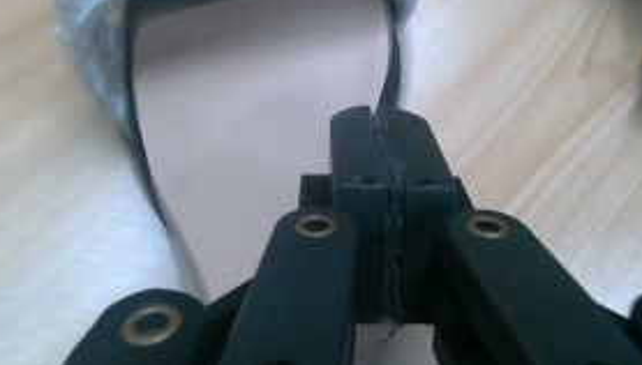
measured depth of pixel (17,259) (centimetres):
14
measured depth of pixel (102,259) (centimetres):
14
measured depth of pixel (442,179) (centimetres):
9
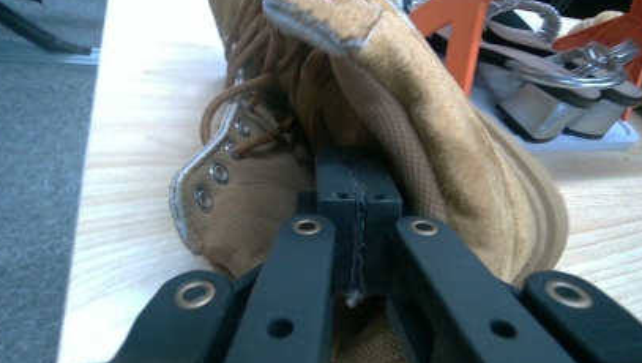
measured depth of pixel (188,11) (centimetres):
30
measured depth of pixel (552,169) (centimetres):
31
measured depth of pixel (37,35) (centimetres):
95
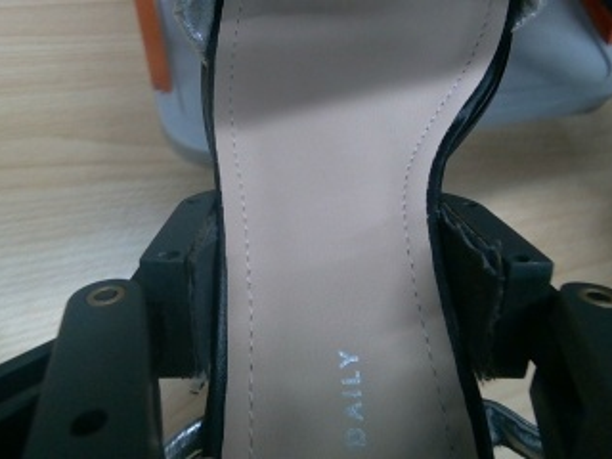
measured depth of pixel (123,276) (centimetres):
15
measured depth of pixel (526,326) (centimetres):
8
measured depth of pixel (167,224) (centimetres):
9
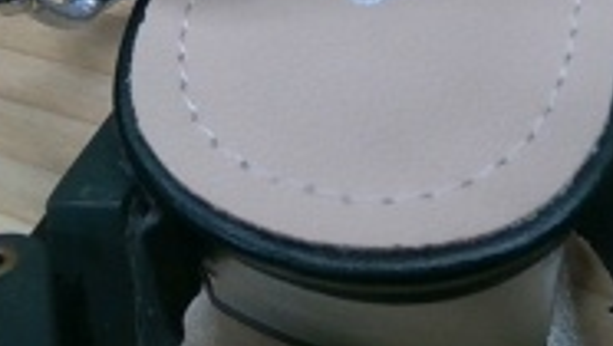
measured depth of pixel (14,143) (centimetres):
13
measured depth of pixel (357,21) (centimetres):
6
measured depth of pixel (387,24) (centimetres):
6
